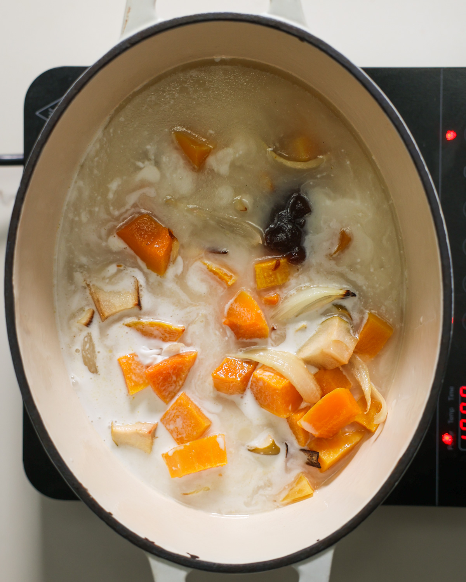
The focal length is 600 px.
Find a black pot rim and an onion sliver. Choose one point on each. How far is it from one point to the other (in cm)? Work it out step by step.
Black pot rim: at (445, 290), depth ≈ 29.8 cm
Onion sliver: at (287, 370), depth ≈ 35.8 cm
Gap across the image ≈ 8.7 cm
Depth gap = 35.8 - 29.8 = 6.0 cm
Total distance = √(gap across the image² + depth gap²) = √(8.7² + 6.0²) = 10.6 cm
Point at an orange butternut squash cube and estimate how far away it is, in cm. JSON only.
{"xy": [196, 456], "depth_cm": 35.9}
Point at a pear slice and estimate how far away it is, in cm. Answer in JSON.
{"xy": [329, 344], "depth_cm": 35.5}
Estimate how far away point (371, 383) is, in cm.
37.0
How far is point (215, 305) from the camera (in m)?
0.374
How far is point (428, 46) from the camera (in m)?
0.382
